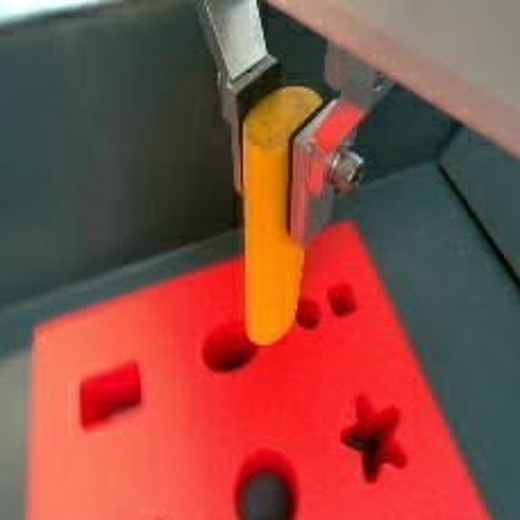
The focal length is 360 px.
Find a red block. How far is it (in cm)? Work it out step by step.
Position in the image: (153, 409)
Edge pixels: (32, 393), (430, 393)
Size in pixels = 430 - 32 = 398 px
Actual size: about 23.9 cm
Distance = focal length * actual size / size in pixels = 360 * 23.9 / 398 = 21.6 cm
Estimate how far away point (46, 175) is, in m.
0.253
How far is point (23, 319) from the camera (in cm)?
28.6
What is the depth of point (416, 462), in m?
0.196
